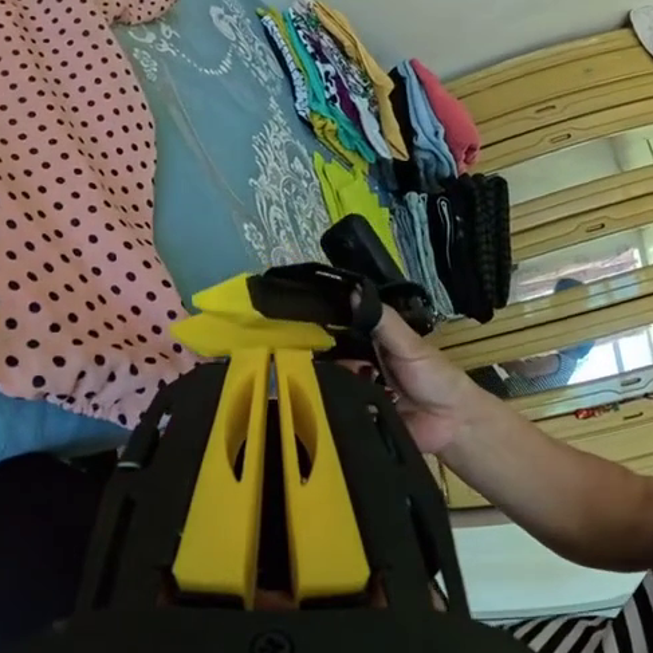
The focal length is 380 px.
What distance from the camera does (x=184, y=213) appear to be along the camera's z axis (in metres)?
0.330

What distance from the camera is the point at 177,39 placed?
16.37 inches

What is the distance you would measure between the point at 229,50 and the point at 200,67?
0.489 ft

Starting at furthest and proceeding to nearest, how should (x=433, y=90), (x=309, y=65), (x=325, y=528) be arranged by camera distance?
(x=433, y=90) > (x=309, y=65) > (x=325, y=528)

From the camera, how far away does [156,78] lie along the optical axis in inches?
13.82

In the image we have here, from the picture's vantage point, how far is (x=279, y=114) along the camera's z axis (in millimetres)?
624

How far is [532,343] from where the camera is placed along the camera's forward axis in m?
1.366

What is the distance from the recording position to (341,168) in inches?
30.23

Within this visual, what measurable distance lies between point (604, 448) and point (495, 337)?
64.9 cm

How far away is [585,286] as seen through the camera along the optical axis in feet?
4.154

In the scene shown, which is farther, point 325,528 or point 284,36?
point 284,36

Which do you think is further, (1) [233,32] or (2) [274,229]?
(1) [233,32]

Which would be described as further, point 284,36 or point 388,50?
point 388,50

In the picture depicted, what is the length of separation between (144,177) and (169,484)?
11.55 inches

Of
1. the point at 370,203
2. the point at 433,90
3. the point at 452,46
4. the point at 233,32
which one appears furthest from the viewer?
the point at 452,46

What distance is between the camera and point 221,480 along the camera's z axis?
0.242 ft

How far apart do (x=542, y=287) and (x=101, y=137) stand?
1485 mm

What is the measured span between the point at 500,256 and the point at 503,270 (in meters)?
0.035

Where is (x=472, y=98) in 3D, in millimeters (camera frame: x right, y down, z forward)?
(615, -926, 1350)

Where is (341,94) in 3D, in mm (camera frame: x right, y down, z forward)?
(41, -460, 681)

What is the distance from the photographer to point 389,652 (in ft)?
0.141

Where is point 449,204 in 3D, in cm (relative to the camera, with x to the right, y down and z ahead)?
(33.7, -33.1, 98.2)

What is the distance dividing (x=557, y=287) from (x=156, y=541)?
1.569m
